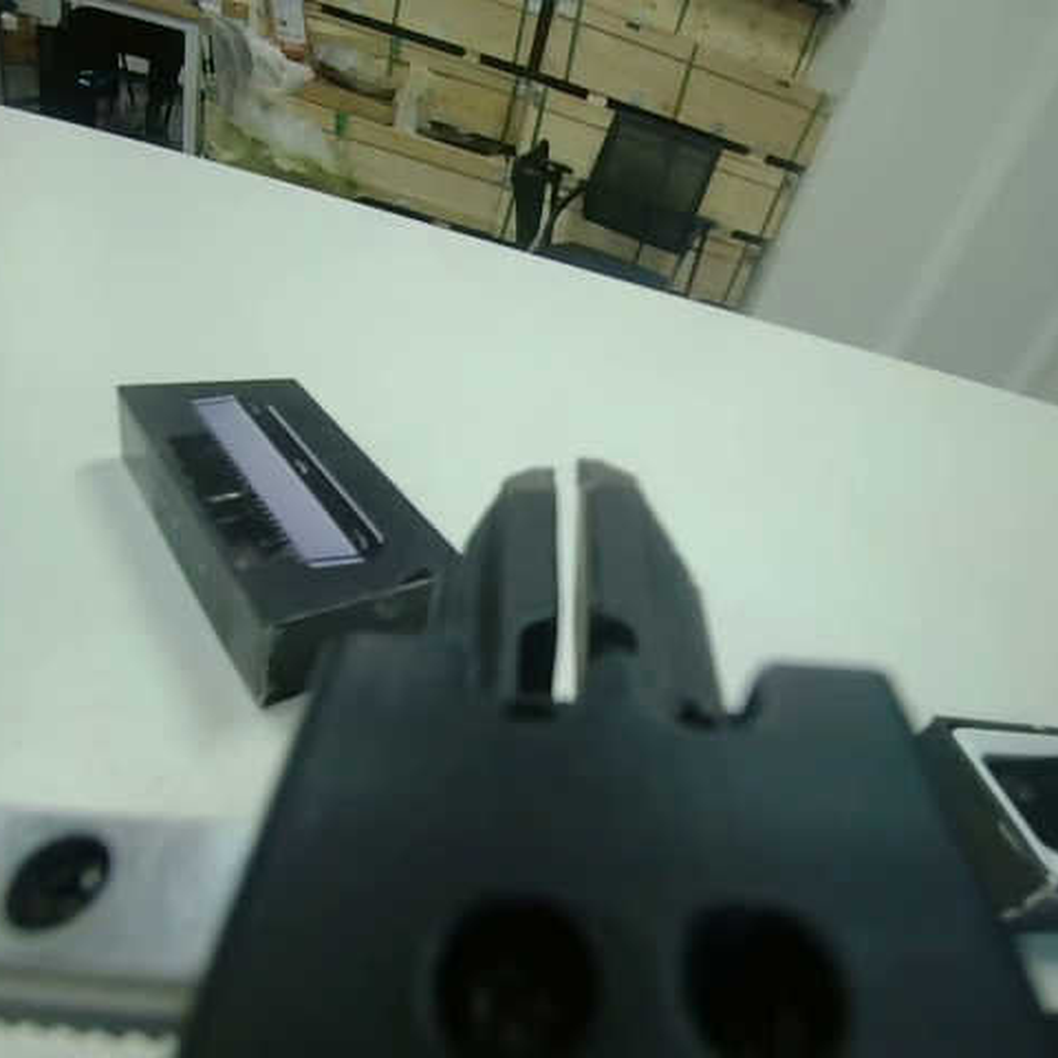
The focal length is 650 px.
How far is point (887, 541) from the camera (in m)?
0.32
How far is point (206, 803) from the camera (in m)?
0.13
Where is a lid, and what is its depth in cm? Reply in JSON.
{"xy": [276, 497], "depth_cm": 16.8}
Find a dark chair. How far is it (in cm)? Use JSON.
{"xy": [649, 186], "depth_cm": 229.7}
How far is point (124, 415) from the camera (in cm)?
18.8
